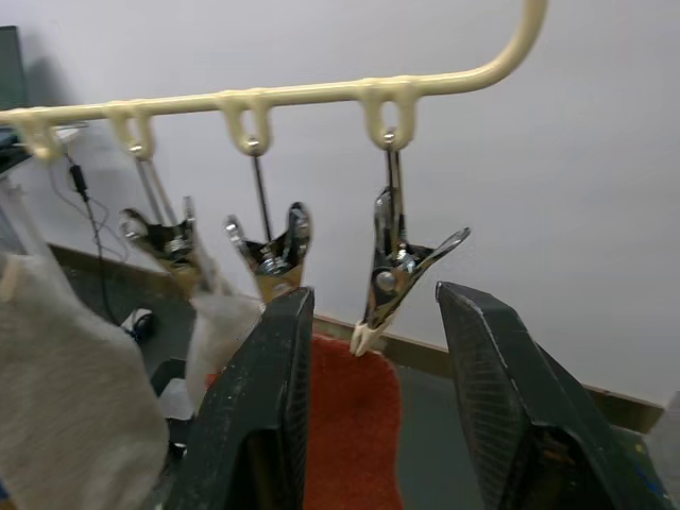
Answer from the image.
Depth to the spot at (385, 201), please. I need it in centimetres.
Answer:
14.7 centimetres
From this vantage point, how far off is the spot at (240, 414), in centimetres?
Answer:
6.1 centimetres
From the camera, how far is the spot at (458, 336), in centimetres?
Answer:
9.1 centimetres
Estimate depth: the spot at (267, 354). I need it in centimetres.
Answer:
7.2 centimetres
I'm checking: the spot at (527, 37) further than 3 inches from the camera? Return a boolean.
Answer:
true
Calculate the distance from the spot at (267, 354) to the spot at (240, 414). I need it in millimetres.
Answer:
13 millimetres
